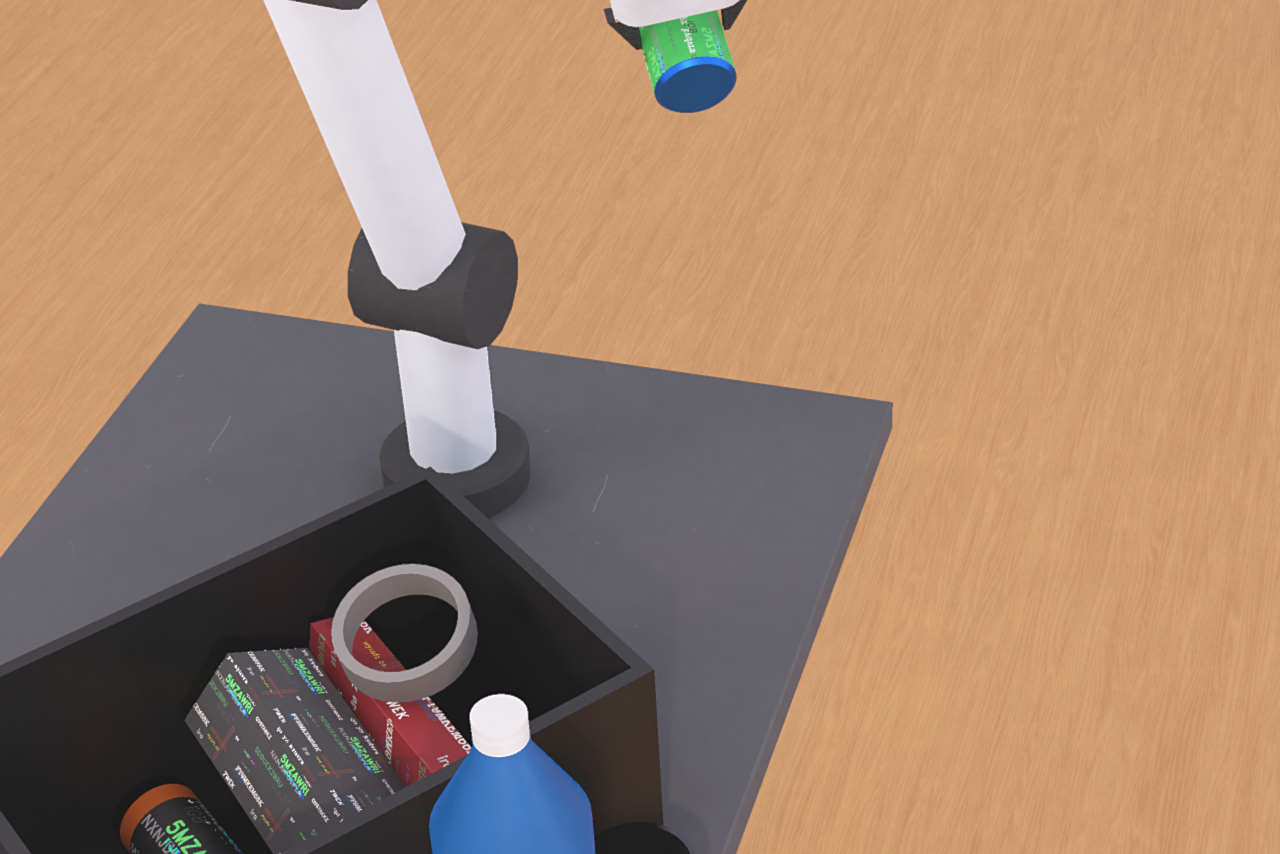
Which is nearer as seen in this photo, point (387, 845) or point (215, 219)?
point (387, 845)

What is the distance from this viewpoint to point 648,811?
5.113 ft

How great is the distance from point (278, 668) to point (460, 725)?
0.594 feet

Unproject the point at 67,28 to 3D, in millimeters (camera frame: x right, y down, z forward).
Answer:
(-1051, -732, 4468)

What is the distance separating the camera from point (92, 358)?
11.882ft

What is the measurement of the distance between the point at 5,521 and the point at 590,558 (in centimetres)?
169.6

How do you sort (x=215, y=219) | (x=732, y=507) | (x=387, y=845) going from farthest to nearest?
(x=215, y=219) > (x=732, y=507) > (x=387, y=845)

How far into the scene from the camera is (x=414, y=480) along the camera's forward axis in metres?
1.653

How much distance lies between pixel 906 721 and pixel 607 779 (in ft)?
4.798

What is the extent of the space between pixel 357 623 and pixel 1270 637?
172.7 centimetres

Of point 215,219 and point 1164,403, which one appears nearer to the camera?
point 1164,403

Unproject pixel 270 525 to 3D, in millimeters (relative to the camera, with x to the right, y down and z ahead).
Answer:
(-287, 77, 1891)

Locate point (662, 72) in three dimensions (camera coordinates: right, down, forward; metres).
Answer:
(0.020, -0.307, 2.110)

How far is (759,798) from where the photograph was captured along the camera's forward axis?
2.843m

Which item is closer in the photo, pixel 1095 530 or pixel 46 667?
pixel 46 667

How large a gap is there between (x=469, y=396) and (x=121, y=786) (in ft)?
1.329

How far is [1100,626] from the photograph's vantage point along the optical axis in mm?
3051

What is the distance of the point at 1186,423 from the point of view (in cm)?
337.2

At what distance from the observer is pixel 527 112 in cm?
414.4

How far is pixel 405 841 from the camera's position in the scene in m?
1.430

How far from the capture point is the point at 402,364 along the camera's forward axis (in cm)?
183.5

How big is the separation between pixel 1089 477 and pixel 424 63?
158.2 centimetres

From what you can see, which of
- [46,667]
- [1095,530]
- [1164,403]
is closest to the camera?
[46,667]
